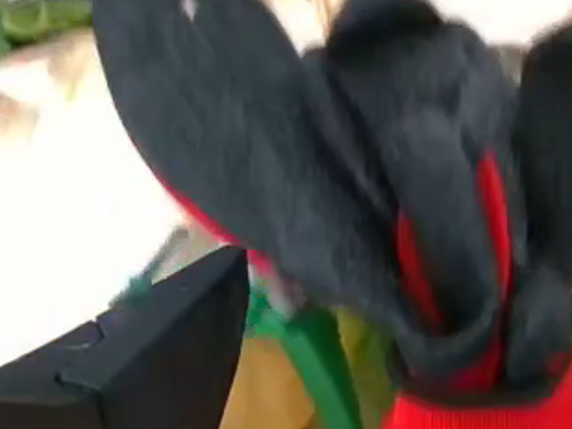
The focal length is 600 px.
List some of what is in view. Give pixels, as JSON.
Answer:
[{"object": "glove", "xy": [461, 261]}]

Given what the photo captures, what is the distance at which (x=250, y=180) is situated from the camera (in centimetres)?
11.8

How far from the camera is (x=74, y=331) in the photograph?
0.252 feet

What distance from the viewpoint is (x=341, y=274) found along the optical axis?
0.381 ft

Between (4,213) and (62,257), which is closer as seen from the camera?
(62,257)

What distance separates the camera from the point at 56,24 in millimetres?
559

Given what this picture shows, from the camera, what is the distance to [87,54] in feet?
1.810

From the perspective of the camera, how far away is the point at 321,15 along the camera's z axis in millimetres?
477

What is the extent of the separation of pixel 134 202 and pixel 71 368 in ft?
1.188

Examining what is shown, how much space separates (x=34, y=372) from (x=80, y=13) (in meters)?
0.557

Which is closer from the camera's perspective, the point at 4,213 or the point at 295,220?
the point at 295,220

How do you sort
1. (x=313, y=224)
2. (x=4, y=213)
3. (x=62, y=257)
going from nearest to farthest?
(x=313, y=224) → (x=62, y=257) → (x=4, y=213)

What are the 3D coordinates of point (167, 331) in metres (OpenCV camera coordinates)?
(-0.014, 0.014, 0.076)

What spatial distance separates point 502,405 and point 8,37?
55.4cm

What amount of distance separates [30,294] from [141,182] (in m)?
0.098

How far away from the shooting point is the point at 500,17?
415 millimetres

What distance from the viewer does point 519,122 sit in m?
0.118

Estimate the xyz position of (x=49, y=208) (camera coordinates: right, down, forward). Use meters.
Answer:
(-0.164, -0.006, 0.446)
